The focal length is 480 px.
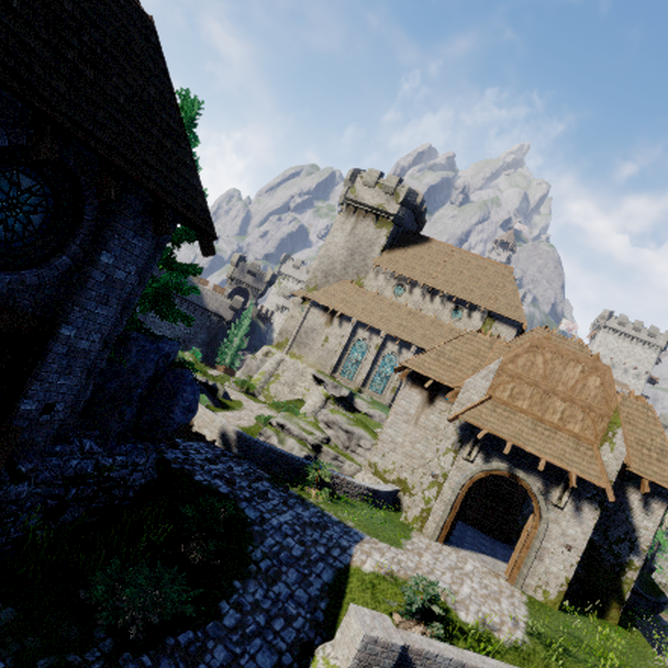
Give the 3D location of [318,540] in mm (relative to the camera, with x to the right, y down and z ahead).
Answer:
(-419, 5976, 14020)

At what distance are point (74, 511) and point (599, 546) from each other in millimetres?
19588

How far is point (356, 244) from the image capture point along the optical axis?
4887 cm

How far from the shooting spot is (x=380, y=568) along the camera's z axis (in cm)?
1367

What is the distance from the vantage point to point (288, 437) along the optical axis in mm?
27651

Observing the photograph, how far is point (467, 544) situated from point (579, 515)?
5148 mm

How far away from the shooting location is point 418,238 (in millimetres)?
49810

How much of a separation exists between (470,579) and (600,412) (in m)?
7.87

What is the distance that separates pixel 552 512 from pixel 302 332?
30522 millimetres

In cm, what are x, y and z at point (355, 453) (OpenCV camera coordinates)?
(126, 694, 2793)

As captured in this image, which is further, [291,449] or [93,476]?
[291,449]

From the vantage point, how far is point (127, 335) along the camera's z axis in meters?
12.7

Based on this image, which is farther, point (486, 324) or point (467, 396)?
point (486, 324)

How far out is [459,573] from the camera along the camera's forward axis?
16.3 m

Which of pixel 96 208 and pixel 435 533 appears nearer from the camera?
pixel 96 208

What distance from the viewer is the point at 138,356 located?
1227 centimetres

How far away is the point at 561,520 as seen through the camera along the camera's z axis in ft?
58.1

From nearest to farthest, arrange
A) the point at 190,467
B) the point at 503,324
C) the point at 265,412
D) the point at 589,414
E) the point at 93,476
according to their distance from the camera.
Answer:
the point at 93,476 → the point at 190,467 → the point at 589,414 → the point at 265,412 → the point at 503,324

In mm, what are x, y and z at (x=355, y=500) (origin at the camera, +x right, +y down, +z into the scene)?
(879, 6706, 19393)

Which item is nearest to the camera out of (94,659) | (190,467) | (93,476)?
(94,659)

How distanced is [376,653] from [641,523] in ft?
50.5

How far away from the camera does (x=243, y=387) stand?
4285 centimetres

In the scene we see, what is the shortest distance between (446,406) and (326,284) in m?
28.3
